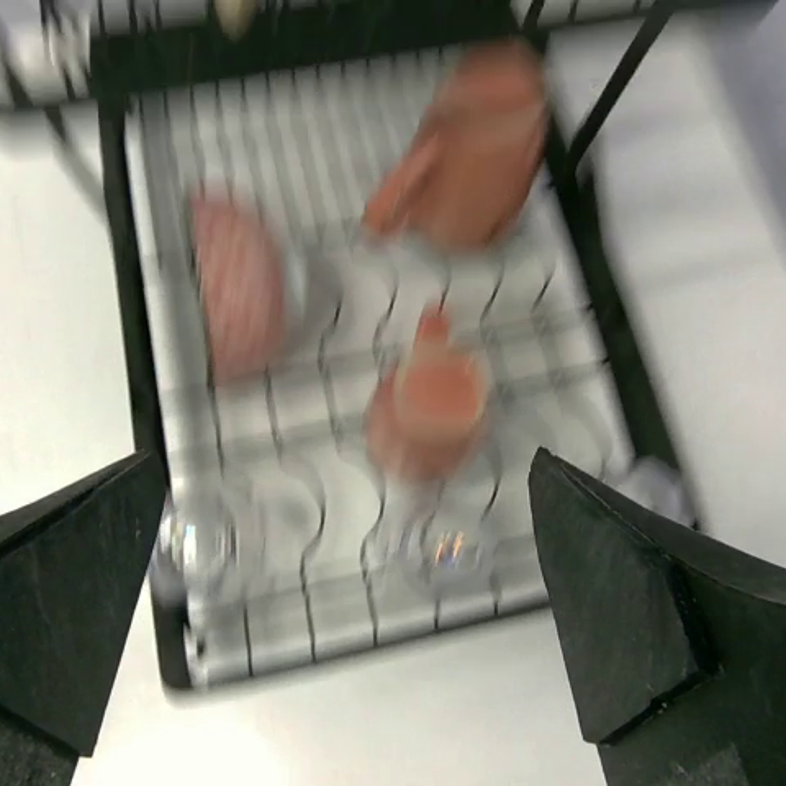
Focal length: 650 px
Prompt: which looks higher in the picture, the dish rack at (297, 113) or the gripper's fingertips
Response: the dish rack at (297, 113)

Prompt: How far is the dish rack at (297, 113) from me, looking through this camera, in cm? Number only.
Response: 45.8

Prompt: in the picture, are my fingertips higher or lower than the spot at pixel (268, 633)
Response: higher

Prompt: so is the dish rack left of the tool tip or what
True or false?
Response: true

